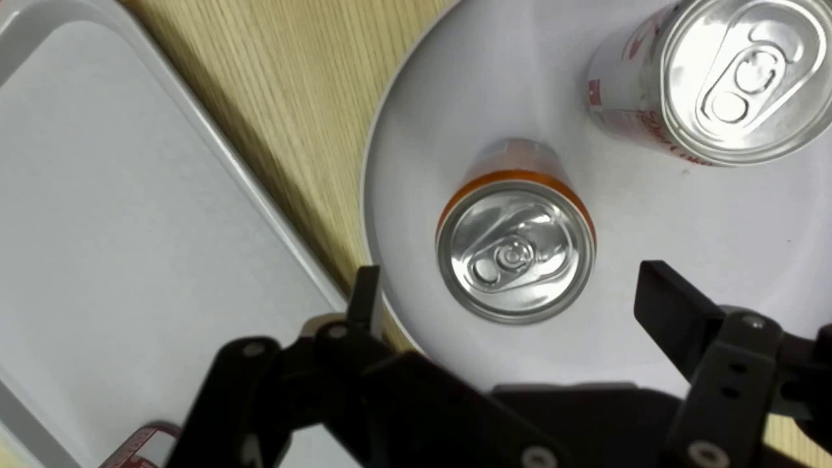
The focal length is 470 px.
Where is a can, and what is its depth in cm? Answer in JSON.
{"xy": [515, 229], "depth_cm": 16.2}
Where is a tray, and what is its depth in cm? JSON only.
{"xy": [160, 265], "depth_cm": 31.1}
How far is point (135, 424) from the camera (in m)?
0.36
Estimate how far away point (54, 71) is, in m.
0.28
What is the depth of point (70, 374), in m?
0.35
